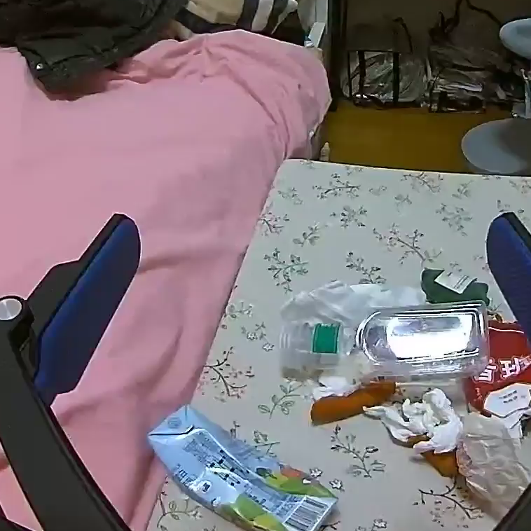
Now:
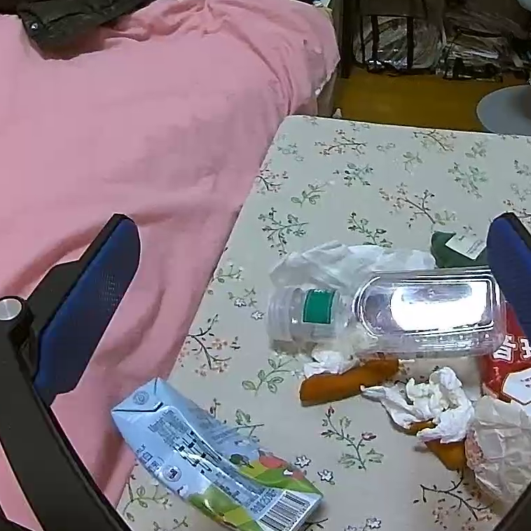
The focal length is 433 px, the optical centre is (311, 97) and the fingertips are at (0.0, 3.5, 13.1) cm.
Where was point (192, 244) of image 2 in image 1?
[205, 284]
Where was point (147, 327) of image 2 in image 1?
[170, 360]
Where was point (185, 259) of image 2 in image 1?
[199, 298]
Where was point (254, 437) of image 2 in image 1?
[272, 453]
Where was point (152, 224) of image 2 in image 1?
[166, 267]
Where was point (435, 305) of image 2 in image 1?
[426, 335]
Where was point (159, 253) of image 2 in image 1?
[175, 294]
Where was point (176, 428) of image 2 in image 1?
[207, 447]
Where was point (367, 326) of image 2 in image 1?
[369, 354]
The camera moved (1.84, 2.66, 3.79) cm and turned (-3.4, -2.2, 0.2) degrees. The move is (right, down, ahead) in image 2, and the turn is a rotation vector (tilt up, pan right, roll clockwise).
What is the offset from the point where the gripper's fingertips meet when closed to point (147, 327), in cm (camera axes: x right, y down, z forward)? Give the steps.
Same point in image 1: (170, 360)
Lens distortion: large, but it mostly cancels out here
With the camera's turn undone = (170, 360) rotated by (3.4, 2.2, -0.2) degrees = (193, 324)
Parallax in x = 193 - 147 = 46 px
Pixels from centre = 193 - 311 = -118 px
Depth = (focal length * move right - pixels from centre * move ahead) / parallax = (433 * 1.84 - (-118) * 3.79) / 46 = (796.72 - (-447.22)) / 46 = 1243.94 / 46 = 27.0 cm
Right of the camera: about -12.1 cm
Down from the camera: about 17.0 cm
From the fingertips = (right, down, depth) - fingertips = (-12.1, 17.0, 27.0) - (0.0, 3.5, 13.1) = (-12.1, 13.5, 13.9) cm
Between the fingers? no
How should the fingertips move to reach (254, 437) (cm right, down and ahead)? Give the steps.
Same point in image 1: (272, 453)
Lens distortion: too large to triangulate
Depth: about 21.8 cm
Right of the camera: about -3.8 cm
Down from the camera: about 22.4 cm
From the fingertips = (right, down, depth) - fingertips = (-3.8, 22.4, 21.8) - (0.0, 3.5, 13.1) = (-3.8, 18.9, 8.7) cm
Between the fingers? no
